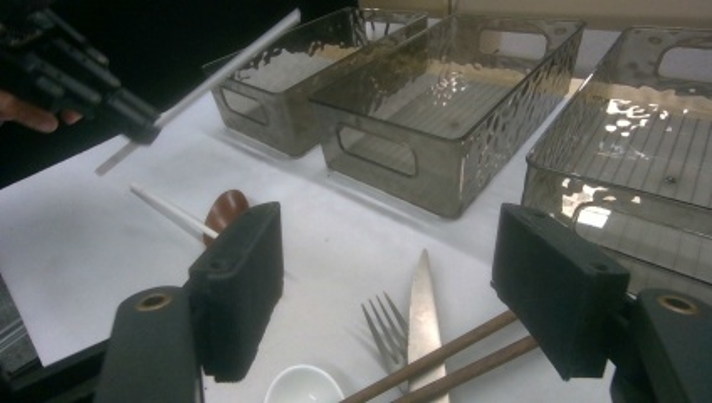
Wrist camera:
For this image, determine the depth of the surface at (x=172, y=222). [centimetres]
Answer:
Approx. 34.6 centimetres
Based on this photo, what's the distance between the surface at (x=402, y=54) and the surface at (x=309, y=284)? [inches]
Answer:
Approx. 10.9 inches
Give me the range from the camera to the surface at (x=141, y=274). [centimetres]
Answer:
Approx. 30.0 centimetres
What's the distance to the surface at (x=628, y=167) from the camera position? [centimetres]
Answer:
Approx. 31.1 centimetres
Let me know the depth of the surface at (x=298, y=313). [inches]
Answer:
Approx. 9.9 inches
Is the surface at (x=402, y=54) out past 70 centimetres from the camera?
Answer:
No
